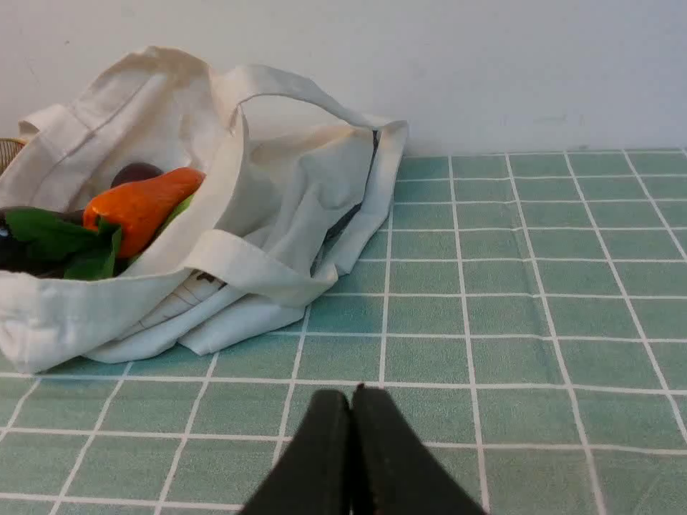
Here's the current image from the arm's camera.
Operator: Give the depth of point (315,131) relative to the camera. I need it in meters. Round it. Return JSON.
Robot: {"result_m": 0.54}
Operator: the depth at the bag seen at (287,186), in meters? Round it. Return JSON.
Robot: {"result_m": 0.43}
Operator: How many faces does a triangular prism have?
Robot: Five faces
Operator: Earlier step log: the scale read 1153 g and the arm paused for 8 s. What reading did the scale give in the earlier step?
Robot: 1153 g
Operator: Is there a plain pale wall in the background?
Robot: Yes, there is a plain pale wall in the background.
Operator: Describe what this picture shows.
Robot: A cream cloth bag holding an orange item, green leaves and some dark items lies on a green surface with a white grid pattern, with dark gripper fingers at the bottom edge and a pale wall behind.
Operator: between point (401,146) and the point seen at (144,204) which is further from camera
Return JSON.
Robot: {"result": "point (401,146)"}
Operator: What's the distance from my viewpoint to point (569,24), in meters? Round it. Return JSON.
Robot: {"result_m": 0.50}
